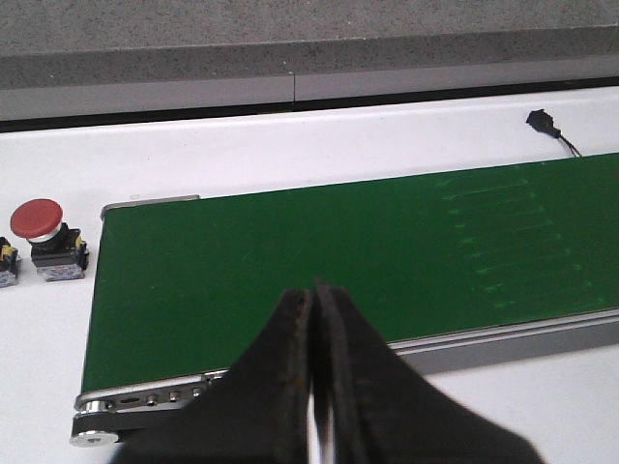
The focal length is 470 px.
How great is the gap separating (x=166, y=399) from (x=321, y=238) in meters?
0.16

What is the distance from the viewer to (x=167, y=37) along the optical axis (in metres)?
0.50

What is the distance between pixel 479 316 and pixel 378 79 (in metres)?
0.33

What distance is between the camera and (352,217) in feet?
1.28

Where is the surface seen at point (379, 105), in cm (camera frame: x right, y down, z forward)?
(8.6, -13.0, 58.9)

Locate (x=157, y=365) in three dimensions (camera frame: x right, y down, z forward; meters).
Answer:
(-0.099, 0.100, 0.309)

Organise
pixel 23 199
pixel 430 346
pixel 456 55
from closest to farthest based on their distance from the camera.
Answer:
pixel 430 346 → pixel 23 199 → pixel 456 55

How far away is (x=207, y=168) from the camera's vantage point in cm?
51.4

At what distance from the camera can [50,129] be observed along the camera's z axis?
21.47 inches

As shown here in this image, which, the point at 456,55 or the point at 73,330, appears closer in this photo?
the point at 73,330

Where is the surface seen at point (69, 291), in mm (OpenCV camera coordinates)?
(-211, 71, 419)

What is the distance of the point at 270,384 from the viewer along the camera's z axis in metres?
0.07

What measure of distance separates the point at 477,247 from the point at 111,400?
280mm

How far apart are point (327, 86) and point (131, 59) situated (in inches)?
8.53

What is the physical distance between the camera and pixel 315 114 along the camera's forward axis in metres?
0.57

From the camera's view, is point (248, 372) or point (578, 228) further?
point (578, 228)

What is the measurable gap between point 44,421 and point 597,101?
0.68 m

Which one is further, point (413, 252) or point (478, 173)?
point (478, 173)

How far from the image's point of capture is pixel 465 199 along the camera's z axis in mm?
405

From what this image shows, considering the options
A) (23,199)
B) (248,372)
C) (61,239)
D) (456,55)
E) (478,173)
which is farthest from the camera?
(456,55)

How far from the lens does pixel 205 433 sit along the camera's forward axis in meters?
0.06

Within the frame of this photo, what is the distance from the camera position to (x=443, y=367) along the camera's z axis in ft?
1.22

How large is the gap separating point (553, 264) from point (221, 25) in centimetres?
40.1
